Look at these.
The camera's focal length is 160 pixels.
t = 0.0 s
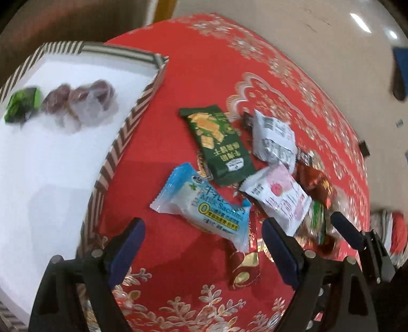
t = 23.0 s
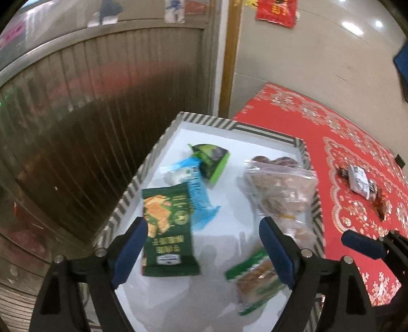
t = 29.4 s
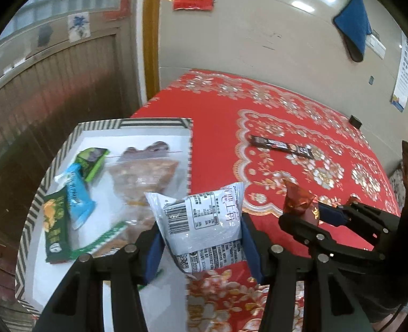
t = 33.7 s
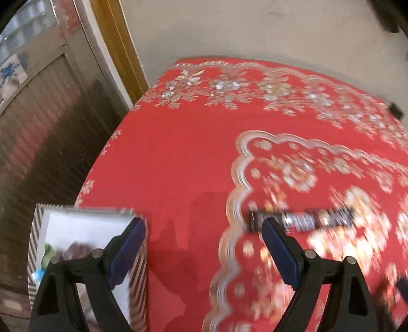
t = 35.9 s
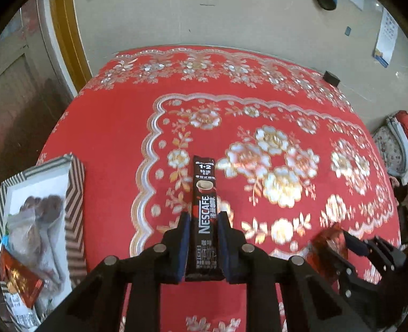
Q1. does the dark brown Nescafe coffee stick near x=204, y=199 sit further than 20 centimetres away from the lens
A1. no

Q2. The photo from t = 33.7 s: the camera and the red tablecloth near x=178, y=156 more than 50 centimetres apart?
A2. no

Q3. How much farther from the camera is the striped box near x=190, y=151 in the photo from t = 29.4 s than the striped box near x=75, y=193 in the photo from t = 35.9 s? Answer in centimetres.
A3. 6.7 centimetres

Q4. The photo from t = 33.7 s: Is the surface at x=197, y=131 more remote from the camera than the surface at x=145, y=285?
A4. yes

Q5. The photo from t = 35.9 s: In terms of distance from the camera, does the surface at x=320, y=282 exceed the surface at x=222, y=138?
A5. no

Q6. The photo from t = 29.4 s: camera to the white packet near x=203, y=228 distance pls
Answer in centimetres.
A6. 9.5 centimetres

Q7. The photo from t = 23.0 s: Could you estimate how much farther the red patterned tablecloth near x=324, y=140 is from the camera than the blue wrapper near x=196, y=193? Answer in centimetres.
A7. 16.2 centimetres

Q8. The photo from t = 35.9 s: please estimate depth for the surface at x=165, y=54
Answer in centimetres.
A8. 38.3 centimetres

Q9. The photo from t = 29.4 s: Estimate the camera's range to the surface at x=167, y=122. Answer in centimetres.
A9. 26.3 centimetres

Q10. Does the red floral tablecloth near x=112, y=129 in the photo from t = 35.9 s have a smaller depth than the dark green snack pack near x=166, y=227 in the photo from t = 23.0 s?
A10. no

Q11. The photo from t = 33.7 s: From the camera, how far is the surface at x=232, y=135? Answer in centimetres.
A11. 22.8 centimetres

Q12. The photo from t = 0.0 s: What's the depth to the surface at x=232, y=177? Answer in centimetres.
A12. 15.4 centimetres

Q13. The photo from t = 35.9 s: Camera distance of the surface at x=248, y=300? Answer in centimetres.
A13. 4.3 centimetres

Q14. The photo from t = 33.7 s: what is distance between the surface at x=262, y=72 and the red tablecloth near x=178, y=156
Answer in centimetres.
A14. 30.2 centimetres

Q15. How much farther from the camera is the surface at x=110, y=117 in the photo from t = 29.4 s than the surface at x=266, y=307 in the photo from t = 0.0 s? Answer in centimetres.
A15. 37.5 centimetres

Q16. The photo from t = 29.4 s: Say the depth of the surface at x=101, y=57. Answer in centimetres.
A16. 34.9 centimetres

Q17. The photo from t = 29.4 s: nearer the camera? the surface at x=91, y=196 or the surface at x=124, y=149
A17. the surface at x=91, y=196

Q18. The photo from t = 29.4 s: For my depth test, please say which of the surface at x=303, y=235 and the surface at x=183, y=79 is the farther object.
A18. the surface at x=183, y=79

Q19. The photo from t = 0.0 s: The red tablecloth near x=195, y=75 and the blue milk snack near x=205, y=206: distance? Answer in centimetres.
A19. 17.6 centimetres

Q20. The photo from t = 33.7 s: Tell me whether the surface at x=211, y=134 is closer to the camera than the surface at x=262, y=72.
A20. yes

